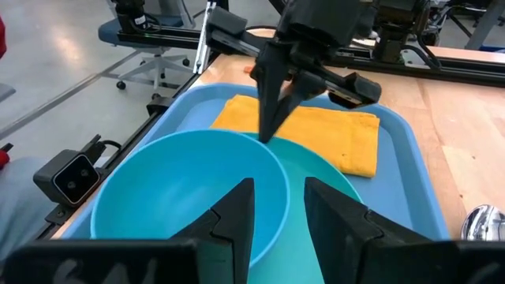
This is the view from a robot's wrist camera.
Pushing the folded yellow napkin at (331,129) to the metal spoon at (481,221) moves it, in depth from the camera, closer
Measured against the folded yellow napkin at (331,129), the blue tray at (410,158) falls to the right in the image.
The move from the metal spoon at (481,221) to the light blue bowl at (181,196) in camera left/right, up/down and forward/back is 29.6 cm left, 2.2 cm up and 1.2 cm forward.
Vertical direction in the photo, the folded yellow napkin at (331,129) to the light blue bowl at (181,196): down.
